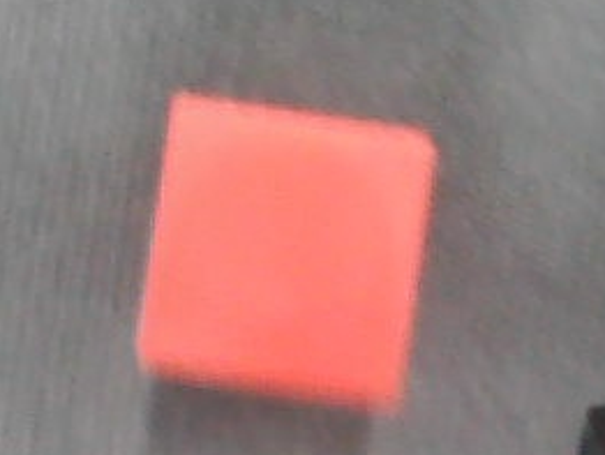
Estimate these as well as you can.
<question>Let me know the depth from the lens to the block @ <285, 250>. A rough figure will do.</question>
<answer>Approx. 146 mm.</answer>
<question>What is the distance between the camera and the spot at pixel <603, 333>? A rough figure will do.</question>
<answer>Approx. 178 mm.</answer>
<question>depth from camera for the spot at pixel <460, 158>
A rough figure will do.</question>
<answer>Approx. 178 mm.</answer>
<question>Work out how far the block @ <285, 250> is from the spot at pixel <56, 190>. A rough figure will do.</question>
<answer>Approx. 48 mm.</answer>
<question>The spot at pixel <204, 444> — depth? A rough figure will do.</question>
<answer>Approx. 177 mm.</answer>
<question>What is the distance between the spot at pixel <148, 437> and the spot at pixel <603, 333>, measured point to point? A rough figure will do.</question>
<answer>Approx. 71 mm.</answer>
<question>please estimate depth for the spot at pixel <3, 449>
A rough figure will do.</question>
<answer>Approx. 176 mm.</answer>
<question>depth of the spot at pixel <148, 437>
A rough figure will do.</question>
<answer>Approx. 177 mm.</answer>
